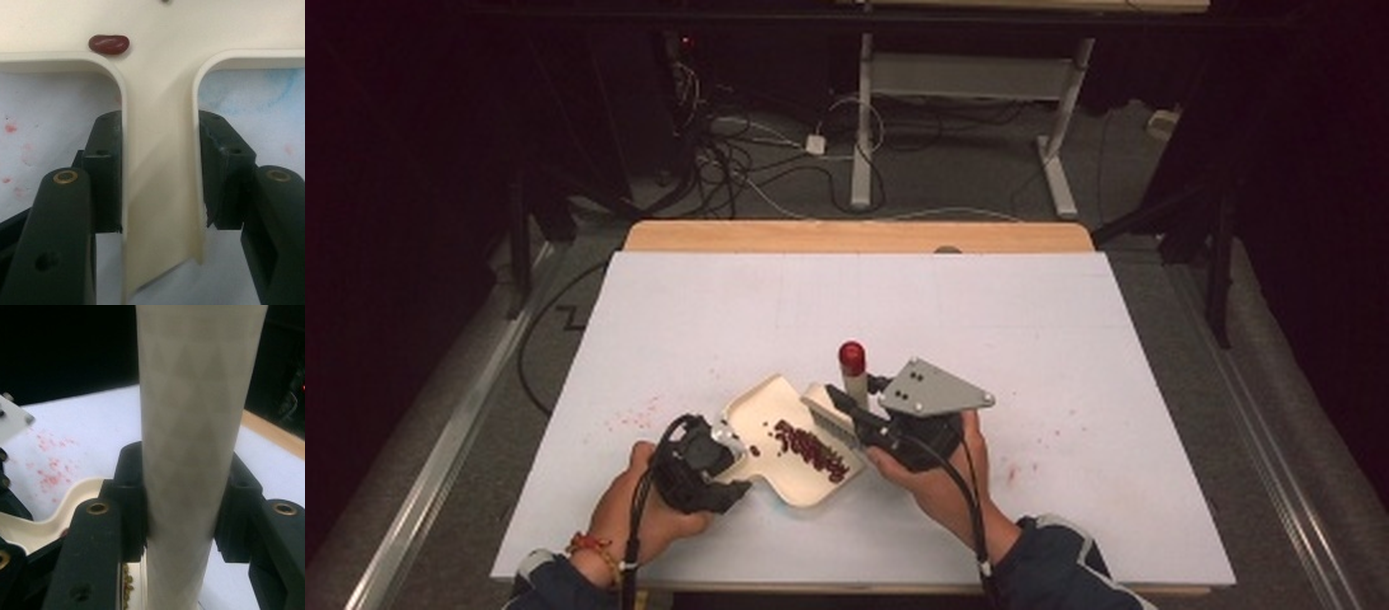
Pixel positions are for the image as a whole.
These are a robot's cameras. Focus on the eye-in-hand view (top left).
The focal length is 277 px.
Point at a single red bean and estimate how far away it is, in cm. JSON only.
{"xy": [109, 42], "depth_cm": 10.1}
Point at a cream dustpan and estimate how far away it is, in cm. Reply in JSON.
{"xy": [160, 37], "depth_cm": 10.7}
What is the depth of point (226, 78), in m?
0.112
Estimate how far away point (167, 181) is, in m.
0.102
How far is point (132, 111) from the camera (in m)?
0.104
